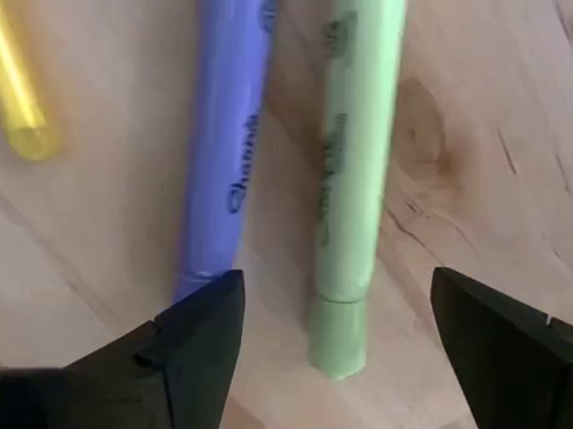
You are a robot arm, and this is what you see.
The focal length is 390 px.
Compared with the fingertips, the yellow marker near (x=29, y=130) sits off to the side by 8.3 cm to the left.
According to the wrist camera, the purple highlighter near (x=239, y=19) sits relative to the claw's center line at 6.6 cm up.
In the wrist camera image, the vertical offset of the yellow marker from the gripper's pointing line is 4.1 cm up.
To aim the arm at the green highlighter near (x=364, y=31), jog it 0.3 cm to the right and 6.4 cm up.
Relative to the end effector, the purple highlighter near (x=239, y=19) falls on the left.
